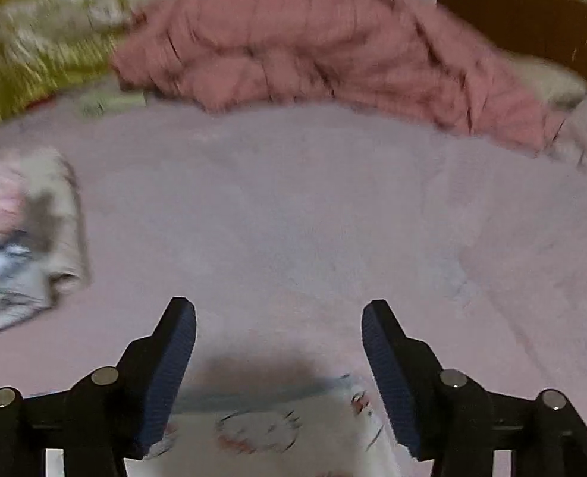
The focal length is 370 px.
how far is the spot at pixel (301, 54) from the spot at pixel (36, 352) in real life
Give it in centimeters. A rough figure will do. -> 70 centimeters.
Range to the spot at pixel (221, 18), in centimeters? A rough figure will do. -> 64 centimeters.
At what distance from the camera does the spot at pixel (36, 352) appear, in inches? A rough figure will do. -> 10 inches.
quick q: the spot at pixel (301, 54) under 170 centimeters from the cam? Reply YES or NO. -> YES.
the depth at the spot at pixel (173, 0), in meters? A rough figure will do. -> 0.65 meters.
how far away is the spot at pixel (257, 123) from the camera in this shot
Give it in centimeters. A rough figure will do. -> 64 centimeters.
